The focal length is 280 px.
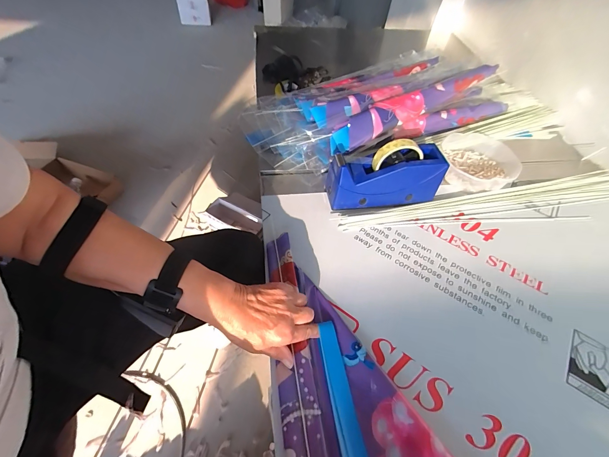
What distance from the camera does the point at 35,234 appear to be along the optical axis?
0.249 meters

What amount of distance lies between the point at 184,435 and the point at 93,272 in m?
0.613

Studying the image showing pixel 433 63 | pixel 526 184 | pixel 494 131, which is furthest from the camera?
pixel 433 63

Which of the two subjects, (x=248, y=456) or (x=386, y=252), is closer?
(x=386, y=252)

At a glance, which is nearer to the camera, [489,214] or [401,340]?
[401,340]

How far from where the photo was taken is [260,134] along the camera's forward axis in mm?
585

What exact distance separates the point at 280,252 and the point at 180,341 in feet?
1.789

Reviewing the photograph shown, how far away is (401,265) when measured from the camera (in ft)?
1.556

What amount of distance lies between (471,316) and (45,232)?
530 millimetres

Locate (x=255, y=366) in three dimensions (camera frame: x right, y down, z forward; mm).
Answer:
(-133, 380, 773)

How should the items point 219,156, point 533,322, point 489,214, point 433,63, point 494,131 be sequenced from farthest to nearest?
point 219,156
point 433,63
point 494,131
point 489,214
point 533,322

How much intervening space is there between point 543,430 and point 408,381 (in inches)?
6.44

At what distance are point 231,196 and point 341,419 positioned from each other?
85.4 centimetres

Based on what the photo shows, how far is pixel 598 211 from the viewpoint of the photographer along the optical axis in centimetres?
56.6

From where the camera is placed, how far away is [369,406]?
34.5cm

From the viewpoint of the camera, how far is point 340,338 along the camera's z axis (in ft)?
1.292

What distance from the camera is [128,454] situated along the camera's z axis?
2.128 feet

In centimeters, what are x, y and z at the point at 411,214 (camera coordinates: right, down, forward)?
(20.3, -2.7, 53.7)

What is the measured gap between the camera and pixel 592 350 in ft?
1.314

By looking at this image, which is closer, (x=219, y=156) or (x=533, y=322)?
(x=533, y=322)

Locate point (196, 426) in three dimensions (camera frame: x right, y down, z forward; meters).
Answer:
(-0.266, 0.486, 0.690)

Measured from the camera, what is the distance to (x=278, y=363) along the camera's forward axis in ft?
1.210

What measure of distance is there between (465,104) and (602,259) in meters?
0.430
